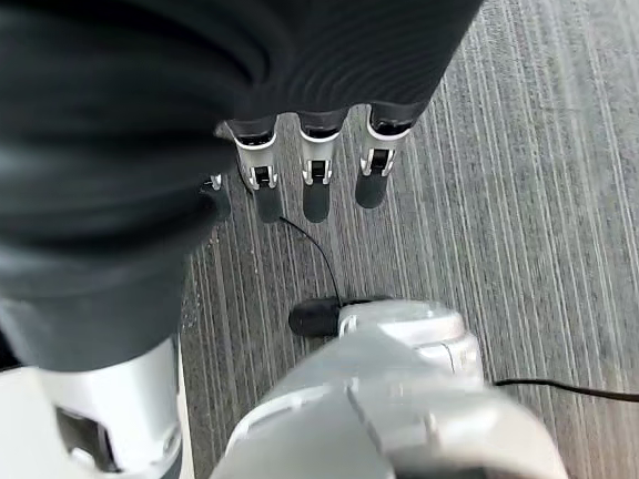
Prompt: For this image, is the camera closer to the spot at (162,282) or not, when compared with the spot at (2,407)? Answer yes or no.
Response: yes

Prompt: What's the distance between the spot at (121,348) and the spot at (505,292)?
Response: around 67.2cm

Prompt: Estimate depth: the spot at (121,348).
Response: around 7.3cm

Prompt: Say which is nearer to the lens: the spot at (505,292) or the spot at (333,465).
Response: the spot at (333,465)

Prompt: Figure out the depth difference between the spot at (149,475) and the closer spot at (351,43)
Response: around 4.3cm

